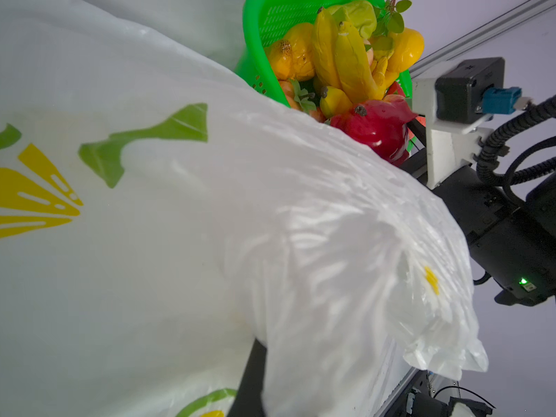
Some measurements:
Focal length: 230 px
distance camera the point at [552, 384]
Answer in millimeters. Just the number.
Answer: 571
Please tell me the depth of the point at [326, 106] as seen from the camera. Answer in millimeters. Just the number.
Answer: 292
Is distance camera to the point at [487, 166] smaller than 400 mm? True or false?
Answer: True
